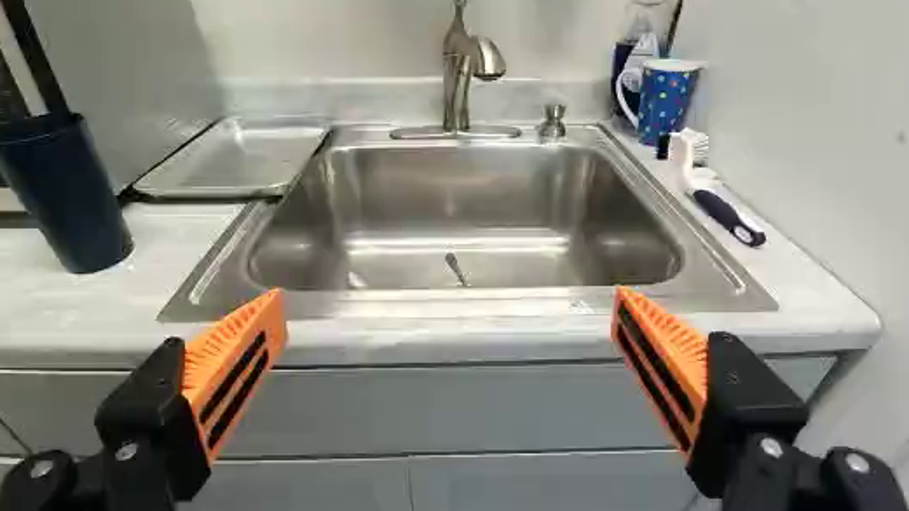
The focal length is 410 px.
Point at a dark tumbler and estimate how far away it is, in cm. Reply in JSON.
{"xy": [42, 154], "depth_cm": 38.5}
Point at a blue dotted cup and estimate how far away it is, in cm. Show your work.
Location: (667, 88)
Endpoints: (639, 140), (664, 60)
Apparent size = √((664 - 639)² + (140 - 60)²) = 84 px
Real size ≈ 13.5 cm
Distance = focal length × real size / apparent size = 410 × 13.5 / 84 = 65.9 cm
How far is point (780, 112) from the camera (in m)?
0.509
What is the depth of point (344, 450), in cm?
45.1
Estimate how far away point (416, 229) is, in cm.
80.0
